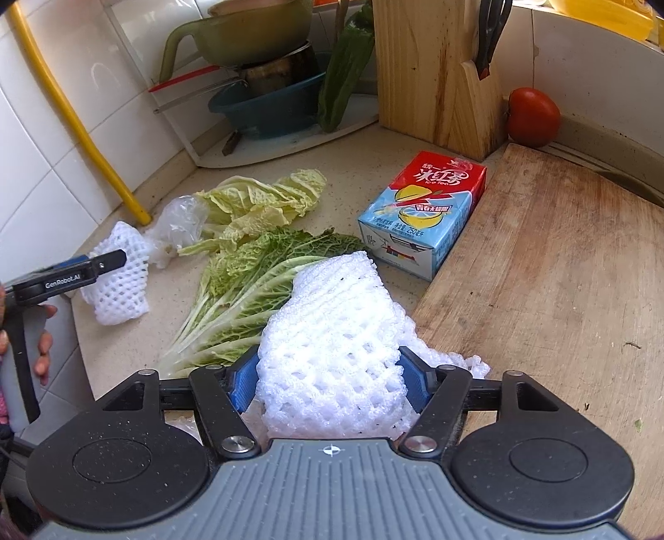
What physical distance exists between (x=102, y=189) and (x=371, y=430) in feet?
1.60

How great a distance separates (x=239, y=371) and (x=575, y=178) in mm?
312

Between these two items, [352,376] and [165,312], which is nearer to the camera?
[352,376]

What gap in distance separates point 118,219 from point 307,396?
0.46 meters

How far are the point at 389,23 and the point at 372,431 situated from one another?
1.141ft

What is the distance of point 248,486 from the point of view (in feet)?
0.14

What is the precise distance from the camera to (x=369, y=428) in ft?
0.33

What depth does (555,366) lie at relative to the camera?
0.14 m

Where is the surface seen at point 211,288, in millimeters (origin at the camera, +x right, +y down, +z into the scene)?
(-112, 6, 270)

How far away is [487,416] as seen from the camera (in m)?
0.14

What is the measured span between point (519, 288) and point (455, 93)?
0.20 metres

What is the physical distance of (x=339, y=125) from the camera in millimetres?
384

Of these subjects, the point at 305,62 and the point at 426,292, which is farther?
the point at 305,62

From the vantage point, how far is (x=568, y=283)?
167 mm

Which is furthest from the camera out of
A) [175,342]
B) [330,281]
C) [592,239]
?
[175,342]

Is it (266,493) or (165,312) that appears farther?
(165,312)

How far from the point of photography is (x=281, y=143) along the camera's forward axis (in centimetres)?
39.3

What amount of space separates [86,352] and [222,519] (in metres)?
0.38

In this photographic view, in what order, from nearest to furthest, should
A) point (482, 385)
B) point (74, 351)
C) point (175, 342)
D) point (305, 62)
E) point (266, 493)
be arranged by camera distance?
point (266, 493)
point (482, 385)
point (175, 342)
point (305, 62)
point (74, 351)

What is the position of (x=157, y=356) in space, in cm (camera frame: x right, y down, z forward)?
(-16.5, 7.0, 25.1)

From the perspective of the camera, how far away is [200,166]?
447 millimetres

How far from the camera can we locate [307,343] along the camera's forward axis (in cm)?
10.8

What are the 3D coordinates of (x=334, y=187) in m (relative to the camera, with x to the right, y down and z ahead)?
(0.001, -0.100, 0.322)
